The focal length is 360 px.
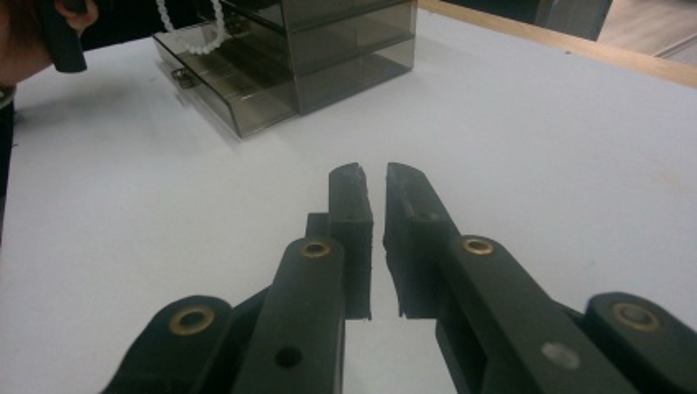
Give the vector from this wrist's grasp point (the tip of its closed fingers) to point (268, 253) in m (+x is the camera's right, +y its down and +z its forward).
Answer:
(-0.053, 0.025, 0.087)

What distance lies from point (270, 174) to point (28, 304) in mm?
148

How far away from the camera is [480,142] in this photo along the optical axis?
26.3 cm

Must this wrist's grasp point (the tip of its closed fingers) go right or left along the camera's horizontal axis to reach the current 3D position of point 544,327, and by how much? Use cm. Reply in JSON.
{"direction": "right", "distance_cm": 2.0}

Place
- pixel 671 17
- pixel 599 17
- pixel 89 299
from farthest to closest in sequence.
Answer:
pixel 671 17
pixel 599 17
pixel 89 299

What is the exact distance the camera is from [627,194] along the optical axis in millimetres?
215

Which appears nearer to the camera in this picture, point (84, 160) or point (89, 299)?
point (89, 299)

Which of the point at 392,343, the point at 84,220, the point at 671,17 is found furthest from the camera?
the point at 671,17

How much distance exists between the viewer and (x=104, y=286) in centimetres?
19.0

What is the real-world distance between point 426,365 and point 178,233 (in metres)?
0.16

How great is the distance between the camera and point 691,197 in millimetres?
210

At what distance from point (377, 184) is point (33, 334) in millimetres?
198

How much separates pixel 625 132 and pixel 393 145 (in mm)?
171

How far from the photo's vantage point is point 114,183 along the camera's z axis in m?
0.26

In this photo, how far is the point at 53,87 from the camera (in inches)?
15.22

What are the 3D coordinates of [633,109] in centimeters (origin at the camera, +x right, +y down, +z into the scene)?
(22.8, -7.0, 28.3)

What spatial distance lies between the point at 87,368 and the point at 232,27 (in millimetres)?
300

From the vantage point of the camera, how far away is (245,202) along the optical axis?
0.761 feet

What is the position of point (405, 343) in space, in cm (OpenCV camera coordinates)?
(2.5, 6.5, 15.7)

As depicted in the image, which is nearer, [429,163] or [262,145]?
[429,163]

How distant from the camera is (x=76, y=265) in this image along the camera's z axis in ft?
0.66

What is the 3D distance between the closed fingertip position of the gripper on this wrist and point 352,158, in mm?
150

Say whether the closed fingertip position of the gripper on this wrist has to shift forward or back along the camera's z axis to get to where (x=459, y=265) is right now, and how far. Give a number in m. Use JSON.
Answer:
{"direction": "back", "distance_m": 0.046}

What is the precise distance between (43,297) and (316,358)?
0.699 ft

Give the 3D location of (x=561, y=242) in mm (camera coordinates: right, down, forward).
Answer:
(115, 25, 192)

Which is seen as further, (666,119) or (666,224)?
(666,119)

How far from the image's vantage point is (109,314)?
177 mm
